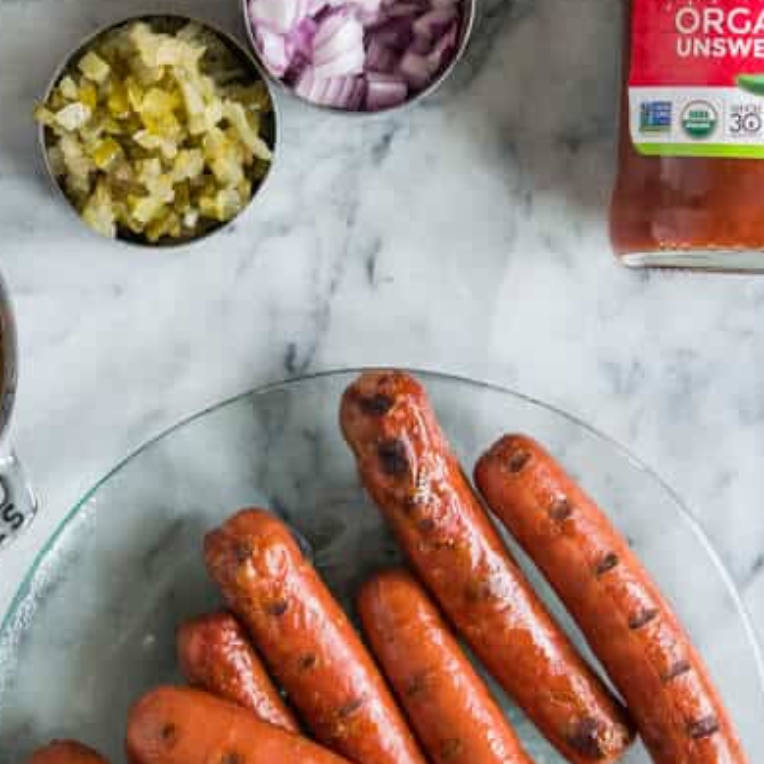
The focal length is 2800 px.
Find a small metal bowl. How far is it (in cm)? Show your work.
Position in the image: (167, 26)
Edges: (140, 247), (189, 12)
Span in the image = √((189 − 140)² + (247 − 12)²) = 240 px
Actual span ≈ 6.4 cm
Depth = focal length × actual span ÷ span in the image = 2800 × 6.4 ÷ 240 = 74.7 cm
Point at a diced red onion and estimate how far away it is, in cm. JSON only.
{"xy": [355, 0], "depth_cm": 74.5}
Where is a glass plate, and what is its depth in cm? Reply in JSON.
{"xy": [130, 649], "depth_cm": 76.6}
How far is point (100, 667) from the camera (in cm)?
76.5
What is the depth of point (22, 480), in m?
0.763
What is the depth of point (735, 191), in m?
0.724
